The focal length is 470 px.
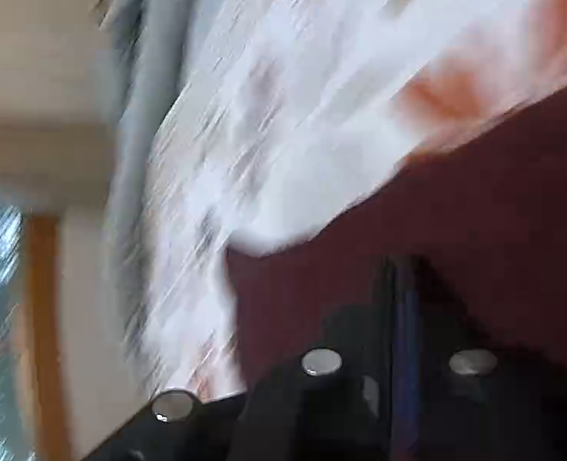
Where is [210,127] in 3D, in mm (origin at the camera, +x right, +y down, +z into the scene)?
(-118, -157, 723)

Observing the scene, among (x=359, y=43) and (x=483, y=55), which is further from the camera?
(x=359, y=43)

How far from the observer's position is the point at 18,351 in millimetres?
1725

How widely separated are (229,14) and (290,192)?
42.7cm

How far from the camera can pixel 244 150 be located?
1.677 ft

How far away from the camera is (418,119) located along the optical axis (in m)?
0.207

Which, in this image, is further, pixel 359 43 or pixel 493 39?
pixel 359 43

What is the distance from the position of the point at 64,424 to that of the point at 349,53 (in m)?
1.958

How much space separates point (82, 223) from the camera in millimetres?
1934

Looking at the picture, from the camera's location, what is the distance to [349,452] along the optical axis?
72 millimetres

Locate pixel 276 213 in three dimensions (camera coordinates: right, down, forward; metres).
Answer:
(-0.006, -0.014, 0.399)

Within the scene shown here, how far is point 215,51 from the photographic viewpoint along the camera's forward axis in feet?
2.394

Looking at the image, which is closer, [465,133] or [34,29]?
[465,133]

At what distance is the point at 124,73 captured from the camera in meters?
1.313

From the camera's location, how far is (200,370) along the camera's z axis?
2.391ft

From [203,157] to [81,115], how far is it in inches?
54.86

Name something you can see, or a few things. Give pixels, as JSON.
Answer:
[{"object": "maroon pants", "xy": [547, 205]}]

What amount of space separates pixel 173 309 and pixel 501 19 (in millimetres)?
885
